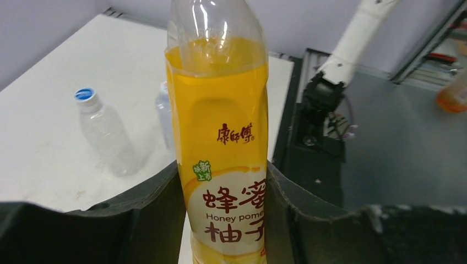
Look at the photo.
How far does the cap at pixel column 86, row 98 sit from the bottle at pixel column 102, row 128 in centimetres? 5.7 cm.
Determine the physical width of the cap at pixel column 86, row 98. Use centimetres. 2.8 cm.
